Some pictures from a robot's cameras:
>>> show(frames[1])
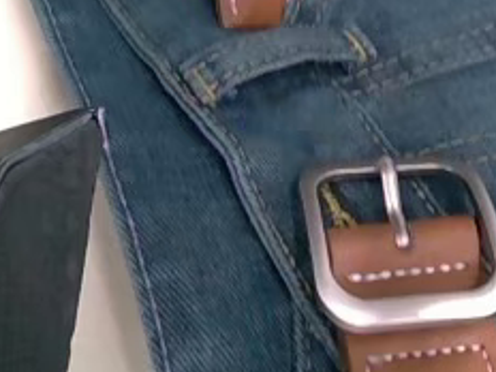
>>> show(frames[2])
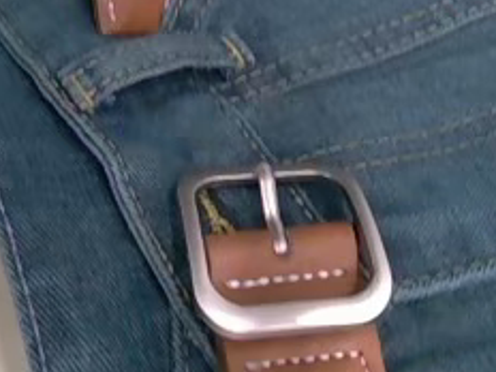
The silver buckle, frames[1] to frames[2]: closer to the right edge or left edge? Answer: Left edge
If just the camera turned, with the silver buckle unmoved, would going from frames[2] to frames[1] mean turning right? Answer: No
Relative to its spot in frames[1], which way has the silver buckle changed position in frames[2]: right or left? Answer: Left
